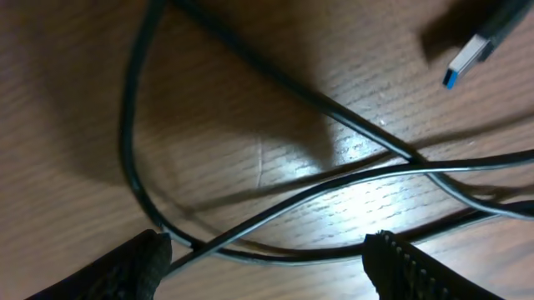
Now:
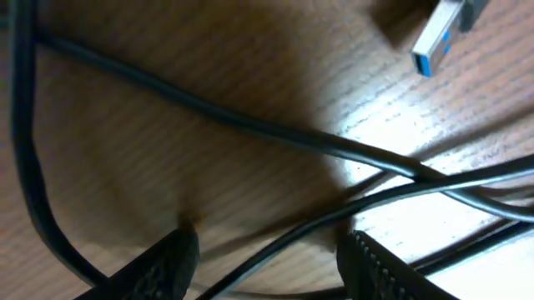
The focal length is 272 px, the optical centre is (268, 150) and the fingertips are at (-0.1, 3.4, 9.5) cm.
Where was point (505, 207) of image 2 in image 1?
[471, 198]
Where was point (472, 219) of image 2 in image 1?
[444, 205]
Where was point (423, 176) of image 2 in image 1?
[417, 160]
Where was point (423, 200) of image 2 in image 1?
[412, 182]
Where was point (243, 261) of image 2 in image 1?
[252, 215]
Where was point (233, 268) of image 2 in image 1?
[241, 220]
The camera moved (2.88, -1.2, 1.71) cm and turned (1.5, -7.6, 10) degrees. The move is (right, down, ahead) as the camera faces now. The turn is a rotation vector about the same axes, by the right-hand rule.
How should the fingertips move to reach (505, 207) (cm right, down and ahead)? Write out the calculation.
Match in image 1: (471, 198)
Lens distortion: small
With the camera's turn undone = (471, 198) rotated by (-1.5, 7.6, -10) degrees = (541, 168)
Parallax in y = 168 - 207 = -39 px
Pixels from centre = 168 - 150 = 18 px
Depth = (focal length * move down - pixels from centre * move ahead) / parallax = (272 * (-1.2) - 18 * 1.71) / (-39) = (-326.4 - 30.78) / (-39) = -357.18 / (-39) = 9.2 cm
Right of the camera ≈ 8.1 cm
Down from the camera ≈ 2.0 cm
Offset = (right, down, depth) - fingertips = (8.1, 2.0, 9.2) - (-0.1, 3.4, 9.5) = (8.2, -1.4, -0.3) cm
Between the fingers? no
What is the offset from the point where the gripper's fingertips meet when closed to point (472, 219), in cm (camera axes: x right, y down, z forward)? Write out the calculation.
Match in image 1: (444, 205)
Lens distortion: small
With the camera's turn undone = (444, 205) rotated by (-1.5, 7.6, -10) degrees = (510, 180)
Parallax in y = 180 - 219 = -39 px
Pixels from centre = 180 - 150 = 30 px
Depth = (focal length * move down - pixels from centre * move ahead) / parallax = (272 * (-1.2) - 30 * 1.71) / (-39) = (-326.4 - 51.3) / (-39) = -377.7 / (-39) = 9.7 cm
Right of the camera ≈ 7.4 cm
Down from the camera ≈ 2.5 cm
Offset = (right, down, depth) - fingertips = (7.4, 2.5, 9.7) - (-0.1, 3.4, 9.5) = (7.5, -0.9, 0.2) cm
Between the fingers? no
